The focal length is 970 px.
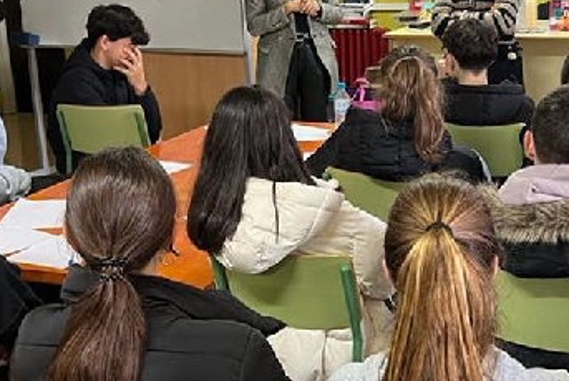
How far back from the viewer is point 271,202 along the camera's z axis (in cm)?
224

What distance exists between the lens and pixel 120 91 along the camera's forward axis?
413 cm

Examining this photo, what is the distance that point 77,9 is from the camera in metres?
6.48

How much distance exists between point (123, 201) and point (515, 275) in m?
0.83

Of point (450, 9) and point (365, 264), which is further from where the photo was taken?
point (450, 9)

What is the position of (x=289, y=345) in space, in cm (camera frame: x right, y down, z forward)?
(1, 37, 236)

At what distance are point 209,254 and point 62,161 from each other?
1901 millimetres

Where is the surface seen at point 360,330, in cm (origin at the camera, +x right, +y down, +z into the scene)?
(18, 33, 226)

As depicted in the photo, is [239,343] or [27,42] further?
[27,42]

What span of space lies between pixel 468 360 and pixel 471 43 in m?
2.33

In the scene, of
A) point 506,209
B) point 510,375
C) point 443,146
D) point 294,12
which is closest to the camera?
point 510,375

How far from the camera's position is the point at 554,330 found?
1.99 meters

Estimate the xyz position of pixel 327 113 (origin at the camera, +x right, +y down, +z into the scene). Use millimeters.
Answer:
(236, -421, 5255)

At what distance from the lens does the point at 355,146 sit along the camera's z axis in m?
2.89

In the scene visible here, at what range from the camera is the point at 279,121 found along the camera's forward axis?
2.35 m

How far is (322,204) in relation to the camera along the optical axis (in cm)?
223

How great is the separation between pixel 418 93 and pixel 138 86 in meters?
1.69

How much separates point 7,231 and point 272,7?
2501 mm

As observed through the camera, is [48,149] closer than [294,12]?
No

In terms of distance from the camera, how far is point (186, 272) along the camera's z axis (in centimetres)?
248

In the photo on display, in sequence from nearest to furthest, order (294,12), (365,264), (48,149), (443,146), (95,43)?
(365,264), (443,146), (95,43), (294,12), (48,149)

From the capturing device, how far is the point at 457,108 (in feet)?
11.4

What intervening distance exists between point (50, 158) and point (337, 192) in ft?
15.0
